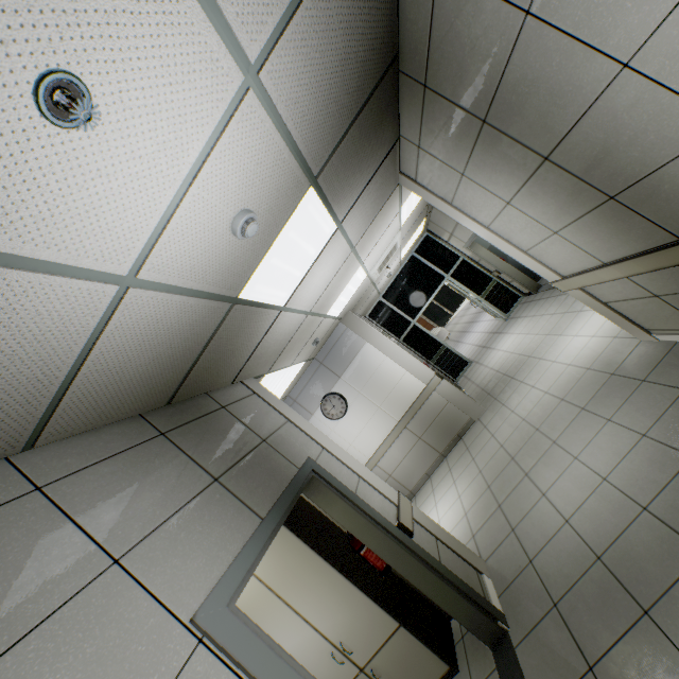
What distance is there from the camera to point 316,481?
3.06 meters

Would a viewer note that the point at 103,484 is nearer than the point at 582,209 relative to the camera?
Yes

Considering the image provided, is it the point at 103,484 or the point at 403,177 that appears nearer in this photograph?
the point at 103,484

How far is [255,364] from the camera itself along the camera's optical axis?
3863 millimetres

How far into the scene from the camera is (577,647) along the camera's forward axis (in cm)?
228

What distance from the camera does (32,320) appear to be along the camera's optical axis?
1.23 m

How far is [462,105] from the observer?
91.6 inches

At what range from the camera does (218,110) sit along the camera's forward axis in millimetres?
1339

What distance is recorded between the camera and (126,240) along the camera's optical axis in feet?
4.45

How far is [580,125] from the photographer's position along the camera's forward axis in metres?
1.87

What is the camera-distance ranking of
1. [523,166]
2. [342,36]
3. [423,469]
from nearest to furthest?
[342,36]
[523,166]
[423,469]

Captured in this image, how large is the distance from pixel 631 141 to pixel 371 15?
1501mm

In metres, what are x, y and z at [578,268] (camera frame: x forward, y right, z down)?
(3.31, 2.33, -0.69)

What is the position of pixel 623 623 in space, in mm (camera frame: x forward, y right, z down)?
(2135, 1785, 1785)

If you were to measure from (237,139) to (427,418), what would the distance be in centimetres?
620

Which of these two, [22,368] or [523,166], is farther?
[523,166]

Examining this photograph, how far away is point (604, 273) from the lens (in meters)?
2.97

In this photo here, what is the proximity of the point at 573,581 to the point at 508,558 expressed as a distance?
33.1 inches

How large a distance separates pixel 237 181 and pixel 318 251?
1.65 metres

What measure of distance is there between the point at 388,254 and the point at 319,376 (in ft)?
9.28

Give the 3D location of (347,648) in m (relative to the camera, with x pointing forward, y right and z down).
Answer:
(3.13, 0.07, 2.86)

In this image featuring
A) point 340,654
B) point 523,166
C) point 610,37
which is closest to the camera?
point 610,37

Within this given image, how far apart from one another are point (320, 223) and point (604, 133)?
1.92 m
